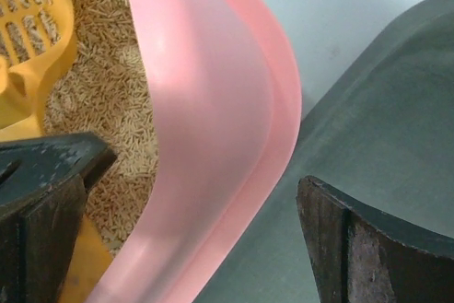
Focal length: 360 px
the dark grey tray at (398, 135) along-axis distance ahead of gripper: 0.063 m.
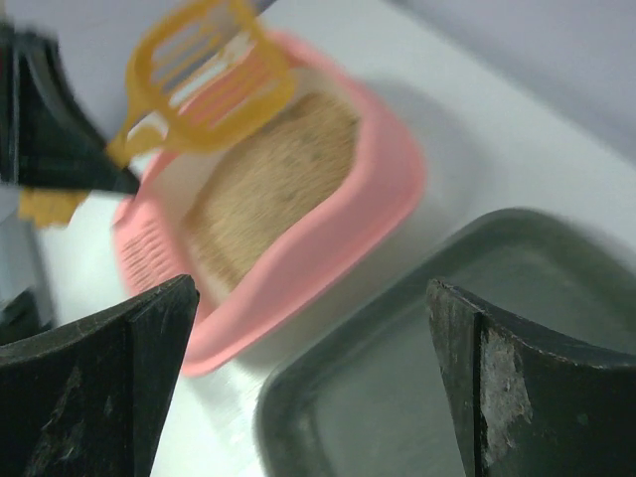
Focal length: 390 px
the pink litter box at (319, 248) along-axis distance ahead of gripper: 0.133 m.
